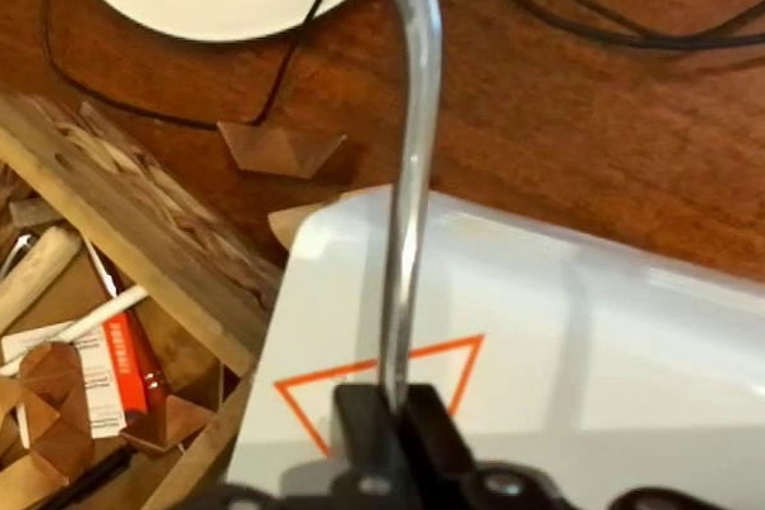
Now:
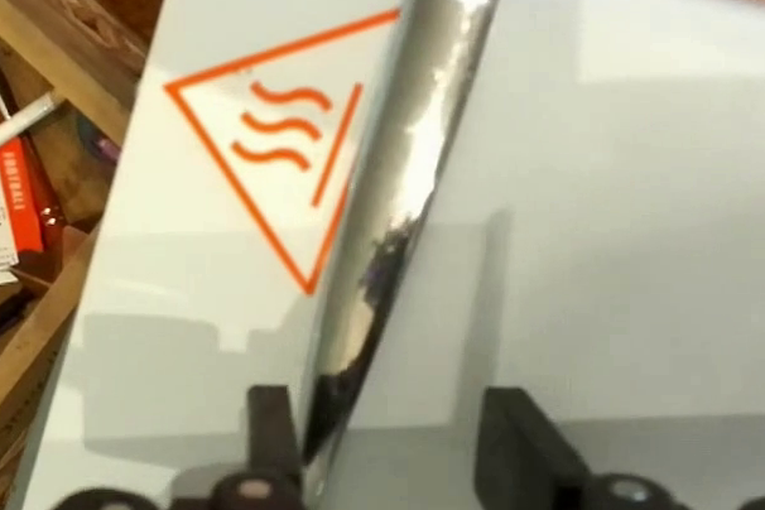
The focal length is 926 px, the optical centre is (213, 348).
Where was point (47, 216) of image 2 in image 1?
[150, 380]
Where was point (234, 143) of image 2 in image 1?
hidden
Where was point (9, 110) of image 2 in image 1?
[116, 289]
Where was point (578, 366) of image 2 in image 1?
out of view
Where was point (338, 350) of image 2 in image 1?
out of view
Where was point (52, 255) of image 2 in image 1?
[155, 416]
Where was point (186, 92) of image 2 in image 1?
[291, 389]
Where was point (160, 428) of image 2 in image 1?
out of view
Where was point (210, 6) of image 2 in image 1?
[311, 325]
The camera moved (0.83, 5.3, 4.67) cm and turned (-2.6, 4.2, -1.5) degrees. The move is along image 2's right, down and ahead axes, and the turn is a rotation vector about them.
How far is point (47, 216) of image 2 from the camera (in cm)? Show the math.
In image 1: (150, 380)
Lens distortion: small
Without the rotation = (150, 380) rotated by (2.6, -4.2, 1.5) degrees = (81, 335)
Parallax in y = 335 - 216 = 119 px
Pixels from centre = 335 - 348 = -13 px
Depth = (focal length · move down - pixels from centre · move ahead) / parallax = (926 · 5.3 - (-13) · 4.67) / 119 = (4907.8 - (-60.71)) / 119 = 4968.51 / 119 = 41.8 cm
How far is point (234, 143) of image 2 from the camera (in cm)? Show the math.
In image 1: hidden, so can't triangulate
Depth by eye ≈ 18.9 cm
